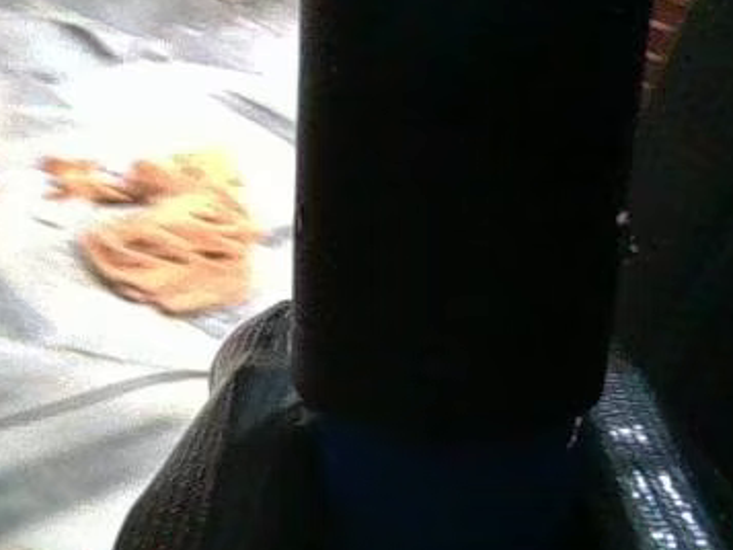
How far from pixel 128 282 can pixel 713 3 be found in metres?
0.891

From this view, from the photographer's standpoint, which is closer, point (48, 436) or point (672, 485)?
point (672, 485)

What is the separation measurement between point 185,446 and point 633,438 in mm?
35

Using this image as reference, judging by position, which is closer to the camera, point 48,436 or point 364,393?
point 364,393

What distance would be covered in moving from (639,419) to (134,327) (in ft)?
3.731

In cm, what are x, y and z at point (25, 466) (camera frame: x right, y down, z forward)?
(-39.3, 22.1, 94.4)

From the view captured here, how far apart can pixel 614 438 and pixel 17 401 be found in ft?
3.476

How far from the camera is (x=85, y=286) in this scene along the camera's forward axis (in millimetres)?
1189

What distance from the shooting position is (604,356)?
0.204 feet

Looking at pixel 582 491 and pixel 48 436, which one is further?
pixel 48 436

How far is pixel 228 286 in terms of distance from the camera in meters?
1.238

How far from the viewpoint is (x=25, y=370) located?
105.1 cm

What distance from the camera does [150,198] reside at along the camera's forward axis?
1344mm

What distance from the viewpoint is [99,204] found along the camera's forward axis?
1.333m

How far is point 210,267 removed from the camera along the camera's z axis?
125.1cm

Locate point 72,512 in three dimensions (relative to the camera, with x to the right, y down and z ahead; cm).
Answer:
(-32.7, 26.3, 91.3)

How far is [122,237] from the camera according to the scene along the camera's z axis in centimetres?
124.2

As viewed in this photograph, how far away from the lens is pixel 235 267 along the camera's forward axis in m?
1.271

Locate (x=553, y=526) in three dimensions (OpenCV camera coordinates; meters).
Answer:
(0.014, 0.018, 0.061)
